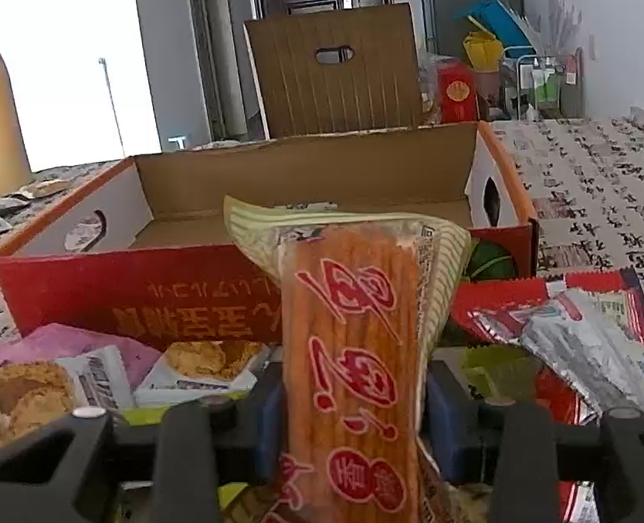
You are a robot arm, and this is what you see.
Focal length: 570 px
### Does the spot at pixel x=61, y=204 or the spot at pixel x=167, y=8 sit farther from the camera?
The spot at pixel x=167, y=8.

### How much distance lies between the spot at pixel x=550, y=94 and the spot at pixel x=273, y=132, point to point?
Roughly 1.14 meters.

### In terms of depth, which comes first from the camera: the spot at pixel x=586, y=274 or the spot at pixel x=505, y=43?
The spot at pixel x=586, y=274.

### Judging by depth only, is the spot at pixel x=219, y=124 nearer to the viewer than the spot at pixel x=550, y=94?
No.

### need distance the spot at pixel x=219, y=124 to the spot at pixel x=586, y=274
Roughly 3.86 meters.

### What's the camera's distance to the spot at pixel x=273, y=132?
Roughly 1.29 meters.

